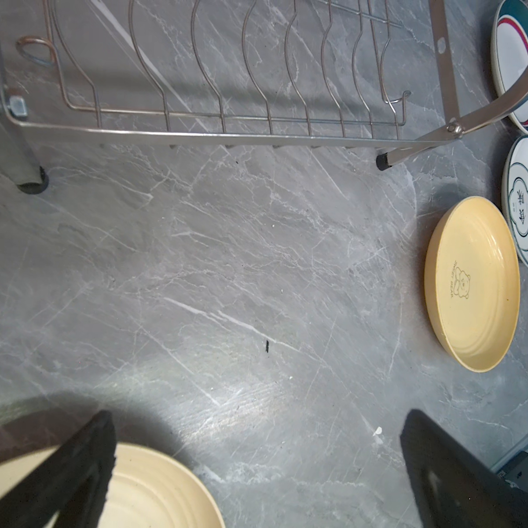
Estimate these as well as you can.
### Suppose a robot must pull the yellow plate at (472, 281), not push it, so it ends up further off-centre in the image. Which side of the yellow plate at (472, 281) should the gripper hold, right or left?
right

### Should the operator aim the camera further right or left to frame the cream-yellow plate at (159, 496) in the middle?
left

